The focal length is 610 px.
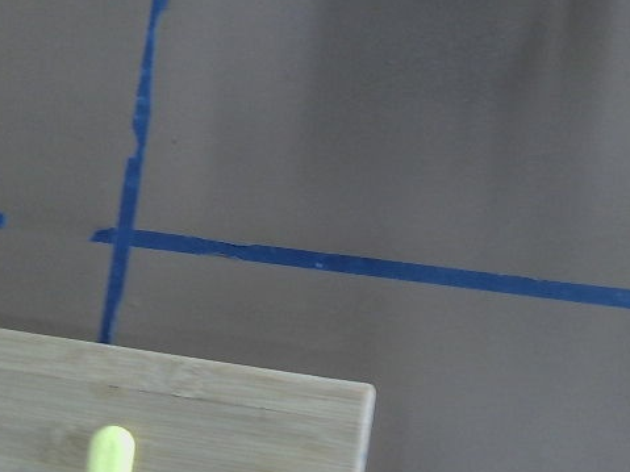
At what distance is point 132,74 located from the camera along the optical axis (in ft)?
1.17

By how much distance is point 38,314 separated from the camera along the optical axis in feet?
1.16

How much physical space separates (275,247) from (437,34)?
148mm

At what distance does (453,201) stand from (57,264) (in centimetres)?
22.7

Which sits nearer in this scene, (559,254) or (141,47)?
(559,254)

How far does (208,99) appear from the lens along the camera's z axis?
34.9 cm

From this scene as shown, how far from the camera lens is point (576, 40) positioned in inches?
12.85

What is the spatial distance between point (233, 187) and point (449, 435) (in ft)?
0.59

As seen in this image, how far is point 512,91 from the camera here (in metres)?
0.33

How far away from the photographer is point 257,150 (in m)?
0.34

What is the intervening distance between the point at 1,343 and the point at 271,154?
0.18 meters

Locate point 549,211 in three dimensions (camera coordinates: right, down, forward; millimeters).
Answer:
(126, -14, 323)

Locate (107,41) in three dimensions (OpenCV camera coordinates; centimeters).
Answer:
(-11.9, -11.2, 35.8)

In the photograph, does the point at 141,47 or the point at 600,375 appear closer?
the point at 600,375

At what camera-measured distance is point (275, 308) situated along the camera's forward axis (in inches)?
13.28

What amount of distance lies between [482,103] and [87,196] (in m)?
0.23

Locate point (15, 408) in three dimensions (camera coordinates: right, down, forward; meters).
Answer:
(-0.164, 0.095, 0.339)

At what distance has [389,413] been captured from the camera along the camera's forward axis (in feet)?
1.07

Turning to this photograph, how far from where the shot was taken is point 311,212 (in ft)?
1.11

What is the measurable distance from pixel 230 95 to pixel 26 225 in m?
0.14

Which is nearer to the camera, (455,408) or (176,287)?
(455,408)
